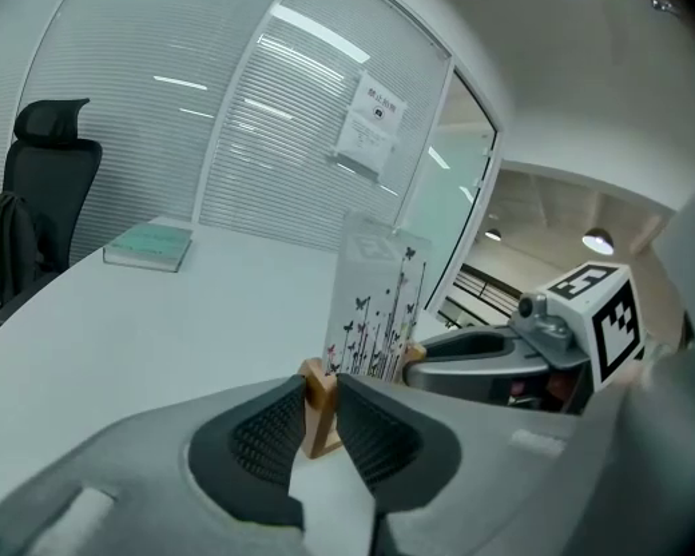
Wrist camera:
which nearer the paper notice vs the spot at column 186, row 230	spot at column 186, row 230
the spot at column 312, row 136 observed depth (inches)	32.7
